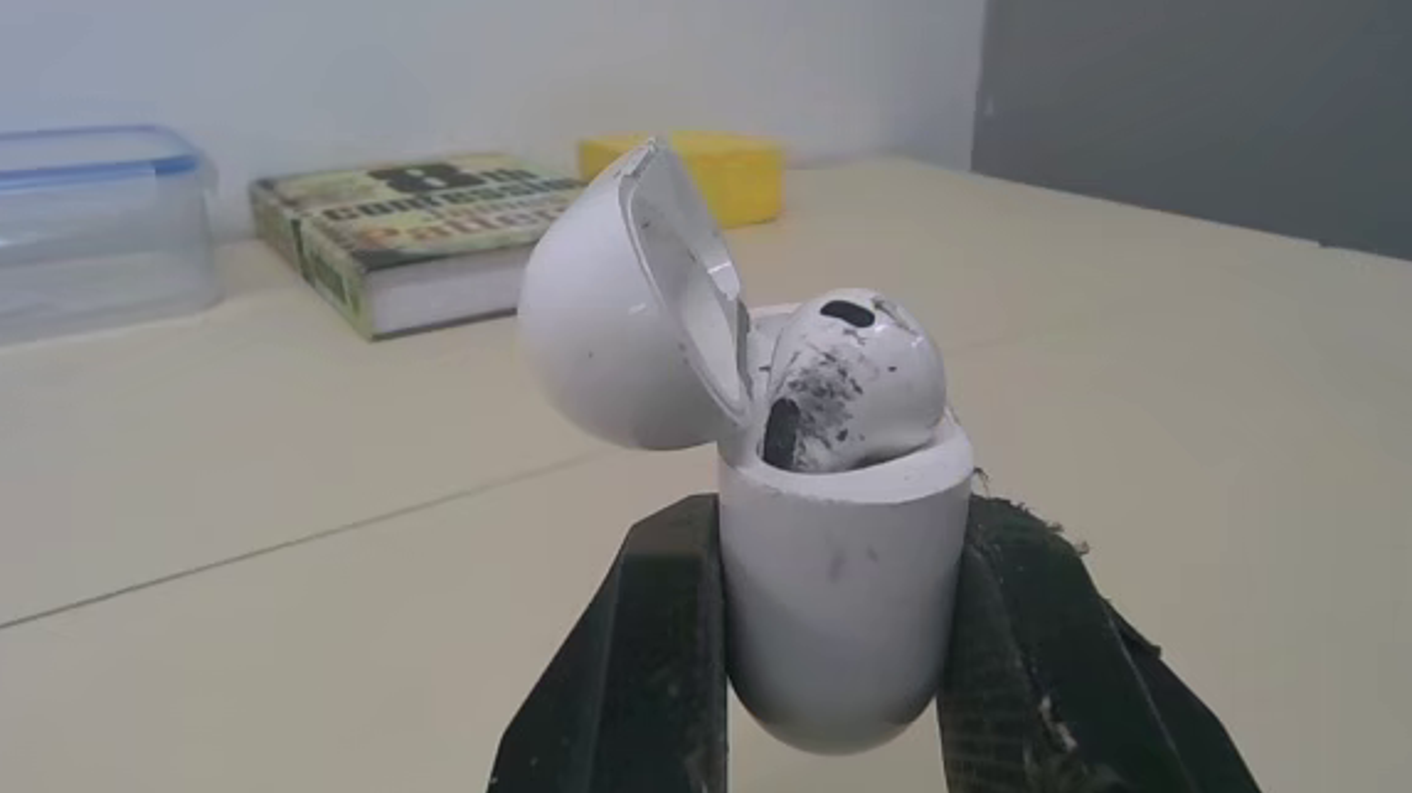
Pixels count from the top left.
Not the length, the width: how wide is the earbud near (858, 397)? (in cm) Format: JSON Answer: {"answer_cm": 1.4}
